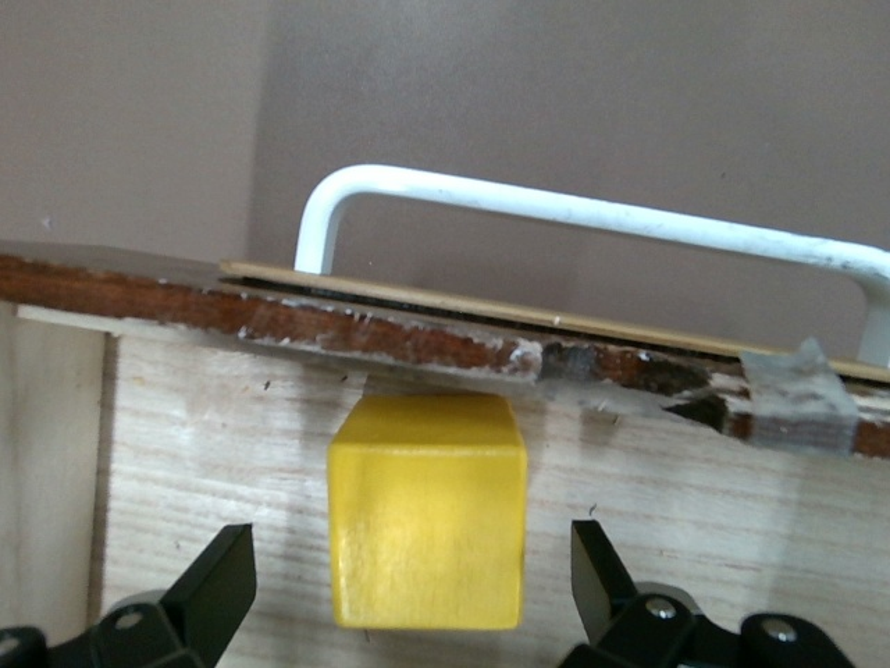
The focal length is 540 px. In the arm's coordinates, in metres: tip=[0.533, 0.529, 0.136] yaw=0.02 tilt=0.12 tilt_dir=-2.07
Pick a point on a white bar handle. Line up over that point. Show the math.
White bar handle: at (864, 263)
Going straight down, the gripper lands at: (413, 532)
Error right in the image ~ 0.117 m
Error up in the image ~ 0.081 m
Image right, in the arm's axes = (cos(yaw), sin(yaw)) = (cos(0.02), sin(0.02)) = (1.000, 0.020)
Image up, in the arm's axes = (-sin(yaw), cos(yaw)) = (-0.020, 1.000)
Move = error right * image right + error up * image up = 0.117 * (1.000, 0.020) + 0.081 * (-0.020, 1.000) = (0.115, 0.083) m
Goal = tip + move = (0.533, 0.529) + (0.115, 0.083) = (0.648, 0.612) m
Length of the move = sqrt(0.115**2 + 0.083**2) = 0.142 m
Lined up to begin with (within 0.02 m)? 0.142 >= 0.02, so no
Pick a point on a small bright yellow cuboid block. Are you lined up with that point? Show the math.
Small bright yellow cuboid block: at (424, 469)
Going straight down, the gripper lands at: (413, 532)
Error right in the image ~ 0.007 m
Error up in the image ~ 0.036 m
Image right, in the arm's axes = (cos(yaw), sin(yaw)) = (cos(0.02), sin(0.02)) = (1.000, 0.020)
Image up, in the arm's axes = (-sin(yaw), cos(yaw)) = (-0.020, 1.000)
Move = error right * image right + error up * image up = 0.007 * (1.000, 0.020) + 0.036 * (-0.020, 1.000) = (0.006, 0.036) m
Goal = tip + move = (0.533, 0.529) + (0.006, 0.036) = (0.539, 0.565) m
Length of the move = sqrt(0.006**2 + 0.036**2) = 0.036 m
Lined up (within 0.02 m)? 0.036 >= 0.02, so no
